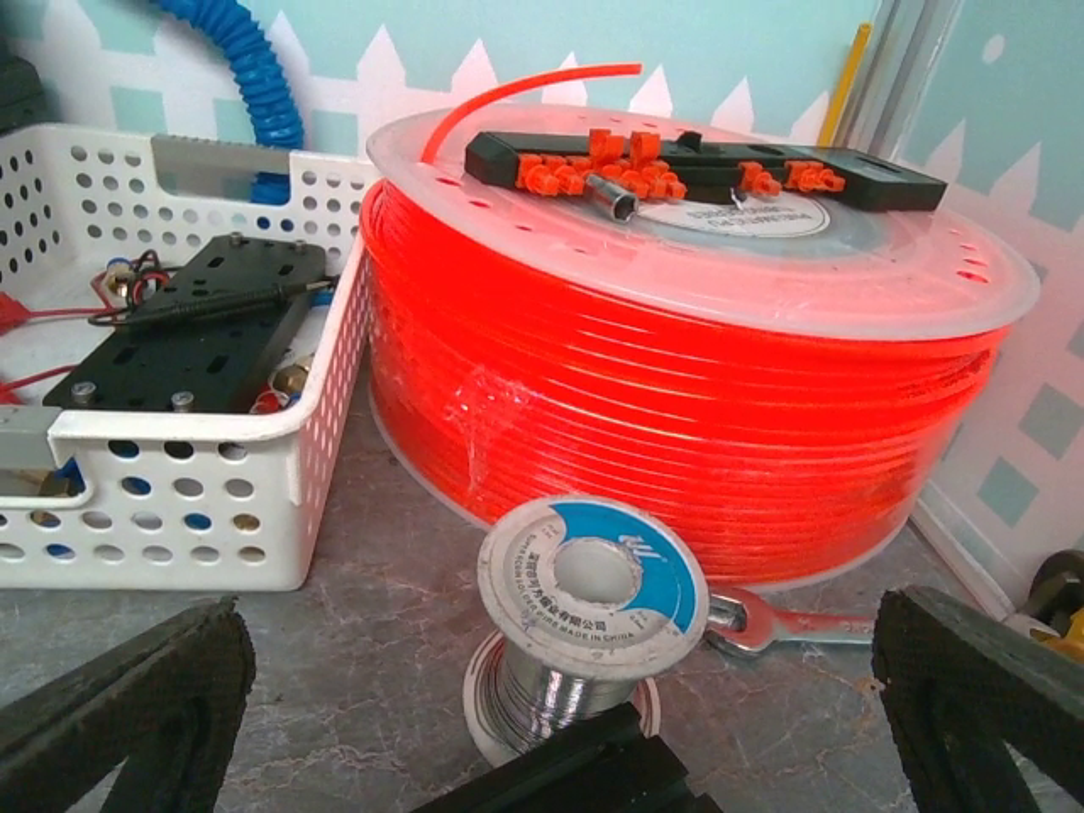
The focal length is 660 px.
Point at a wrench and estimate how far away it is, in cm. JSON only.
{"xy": [747, 625], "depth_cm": 24.2}
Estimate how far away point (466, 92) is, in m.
0.412
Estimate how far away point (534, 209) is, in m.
0.246
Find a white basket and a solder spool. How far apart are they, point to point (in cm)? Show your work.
White basket: at (85, 202), depth: about 39.6 cm
Solder spool: at (593, 588), depth: about 18.1 cm
Difference in the image plane: about 33.9 cm
Depth difference = 39.6 - 18.1 = 21.5 cm
Total distance = sqrt(difference in the image plane^2 + depth difference^2) = sqrt(33.9^2 + 21.5^2) = 40.1 cm
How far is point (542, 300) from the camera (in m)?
0.212
